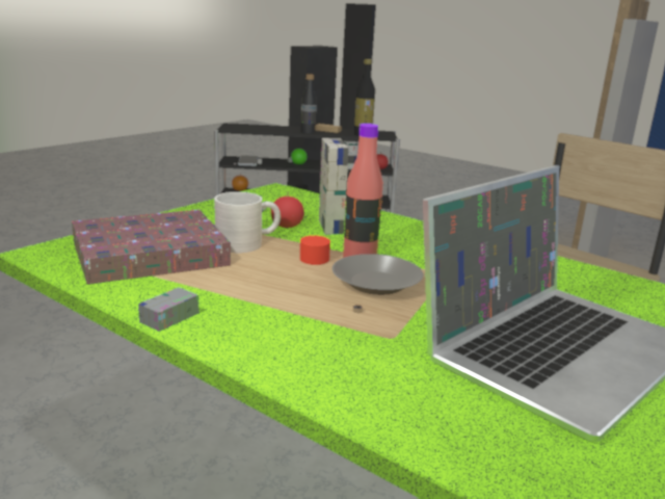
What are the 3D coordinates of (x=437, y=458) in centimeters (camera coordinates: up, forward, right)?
(-20.3, 60.7, 10.2)

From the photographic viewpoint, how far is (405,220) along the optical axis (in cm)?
130.8

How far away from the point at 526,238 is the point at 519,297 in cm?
8.6

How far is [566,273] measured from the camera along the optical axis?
1.075m

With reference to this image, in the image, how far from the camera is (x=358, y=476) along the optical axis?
5.704 feet

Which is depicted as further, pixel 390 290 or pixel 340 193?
pixel 340 193

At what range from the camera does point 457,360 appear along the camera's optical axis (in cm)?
76.1

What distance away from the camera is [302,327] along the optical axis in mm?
844

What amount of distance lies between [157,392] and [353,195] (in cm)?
132.7

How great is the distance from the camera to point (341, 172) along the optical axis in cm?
116.1

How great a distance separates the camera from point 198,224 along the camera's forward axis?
1.093 metres

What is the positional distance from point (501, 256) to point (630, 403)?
24.8cm

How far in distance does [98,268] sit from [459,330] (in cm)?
53.5

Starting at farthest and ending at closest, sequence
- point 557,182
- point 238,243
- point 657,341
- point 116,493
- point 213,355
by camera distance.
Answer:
point 116,493, point 238,243, point 557,182, point 657,341, point 213,355

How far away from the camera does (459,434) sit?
2.117ft

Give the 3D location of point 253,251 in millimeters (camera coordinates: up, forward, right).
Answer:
(-3, 1100, -140)

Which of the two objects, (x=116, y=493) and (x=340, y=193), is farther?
(x=116, y=493)
